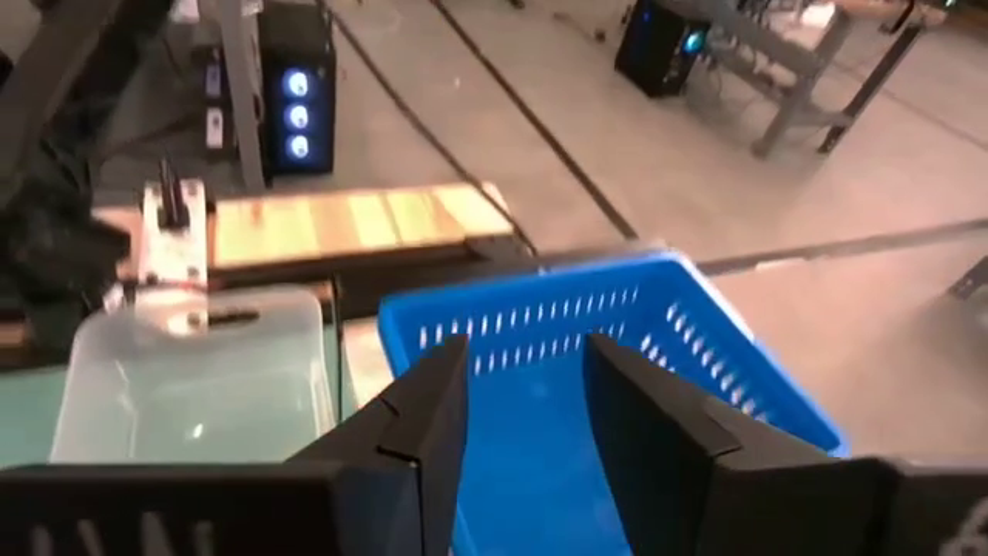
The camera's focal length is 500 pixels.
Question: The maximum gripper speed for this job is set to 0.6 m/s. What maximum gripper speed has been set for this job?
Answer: The maximum gripper speed is set to 0.6 m/s.

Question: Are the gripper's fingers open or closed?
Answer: Open

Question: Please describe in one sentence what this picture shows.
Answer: A black two-fingered gripper is positioned above a blue plastic basket, with a translucent container to its left and computer towers with glowing lights on the floor in the background.

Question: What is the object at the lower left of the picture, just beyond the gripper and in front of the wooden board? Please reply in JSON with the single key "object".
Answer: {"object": "translucent plastic container"}

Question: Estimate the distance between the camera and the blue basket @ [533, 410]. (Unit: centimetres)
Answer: 23.9

